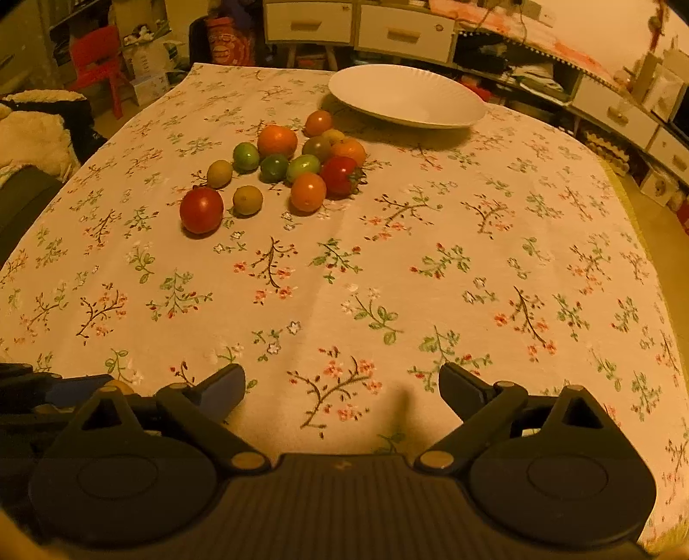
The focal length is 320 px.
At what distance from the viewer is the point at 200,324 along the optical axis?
0.679ft

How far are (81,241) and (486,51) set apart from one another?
131.4cm

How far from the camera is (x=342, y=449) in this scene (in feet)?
0.54

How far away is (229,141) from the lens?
331 millimetres

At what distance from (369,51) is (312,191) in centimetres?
115.5

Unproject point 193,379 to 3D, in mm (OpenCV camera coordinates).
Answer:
(-95, 56, 185)

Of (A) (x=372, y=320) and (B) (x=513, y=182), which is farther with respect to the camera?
(B) (x=513, y=182)

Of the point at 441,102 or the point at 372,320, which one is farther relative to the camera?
the point at 441,102

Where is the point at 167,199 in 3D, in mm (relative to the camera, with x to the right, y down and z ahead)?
(-175, -94, 278)

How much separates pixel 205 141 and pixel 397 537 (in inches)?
16.08

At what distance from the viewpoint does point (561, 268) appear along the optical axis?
9.45 inches

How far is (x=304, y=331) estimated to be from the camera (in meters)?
0.20

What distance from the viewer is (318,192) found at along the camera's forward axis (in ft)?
0.84

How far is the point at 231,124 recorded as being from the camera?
13.87 inches

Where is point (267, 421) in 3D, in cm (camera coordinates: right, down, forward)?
(-4.3, 7.4, 17.0)

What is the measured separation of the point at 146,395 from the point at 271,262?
0.13 m

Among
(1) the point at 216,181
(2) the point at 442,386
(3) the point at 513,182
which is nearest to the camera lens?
(2) the point at 442,386

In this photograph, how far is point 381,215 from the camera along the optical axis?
26.9cm

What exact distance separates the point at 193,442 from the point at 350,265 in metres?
0.19

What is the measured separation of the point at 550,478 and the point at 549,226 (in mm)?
299

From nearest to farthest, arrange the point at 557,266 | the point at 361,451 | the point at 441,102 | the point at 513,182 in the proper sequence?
1. the point at 361,451
2. the point at 557,266
3. the point at 513,182
4. the point at 441,102

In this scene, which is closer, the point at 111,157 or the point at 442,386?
the point at 442,386

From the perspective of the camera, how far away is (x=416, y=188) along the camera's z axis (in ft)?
0.94
